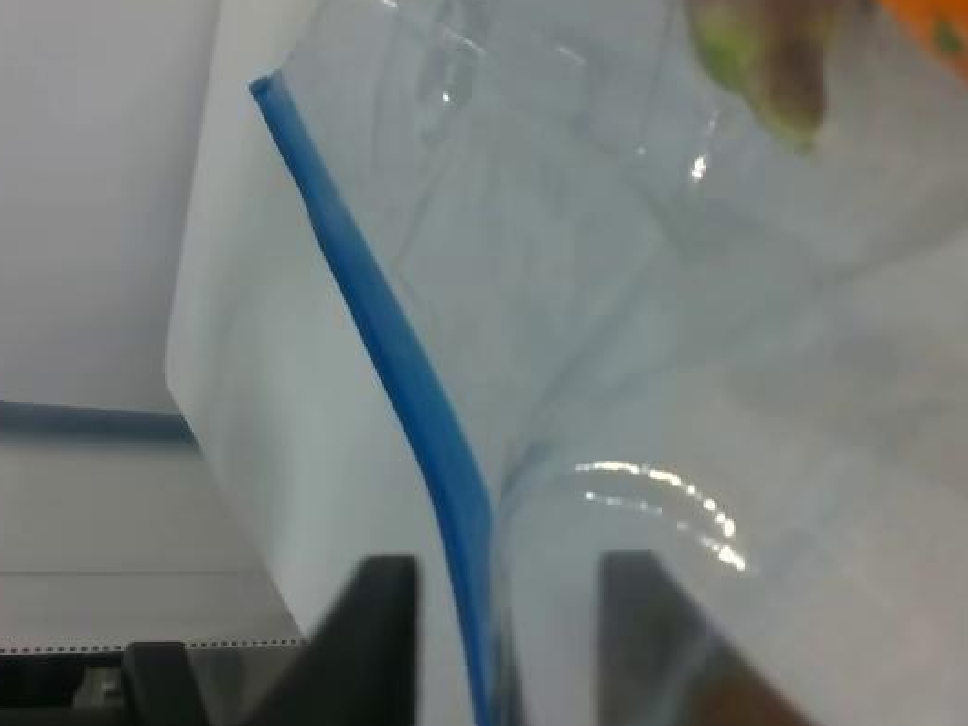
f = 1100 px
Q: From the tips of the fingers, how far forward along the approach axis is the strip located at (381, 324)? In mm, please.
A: The strip located at (381, 324) is 324mm ahead.
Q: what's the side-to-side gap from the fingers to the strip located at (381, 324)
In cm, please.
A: 3.9cm left to line up with the strip located at (381, 324).
